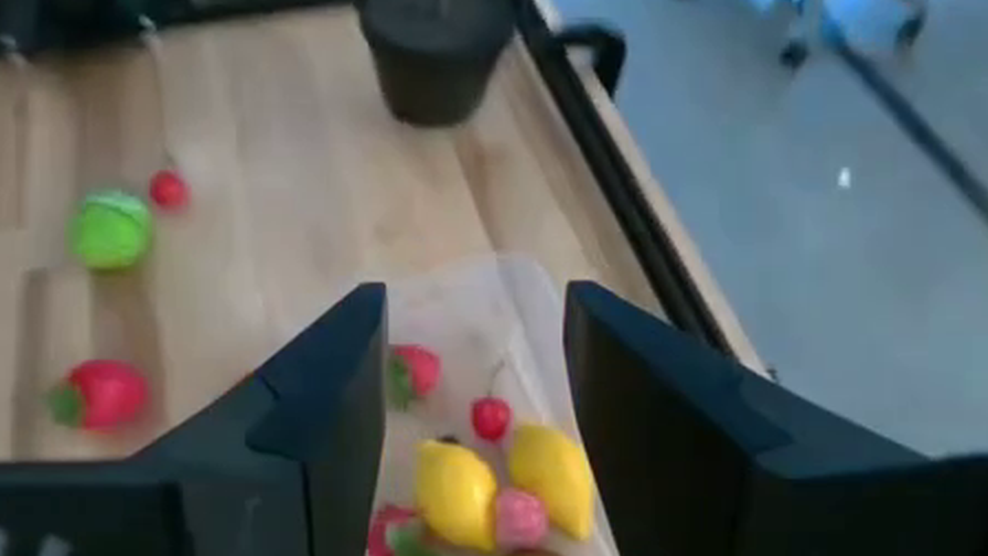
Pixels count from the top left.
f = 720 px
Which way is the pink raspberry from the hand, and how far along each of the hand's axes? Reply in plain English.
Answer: The gripper-frame move from the fingertips to the pink raspberry is 42mm right, 218mm down and 172mm forward.
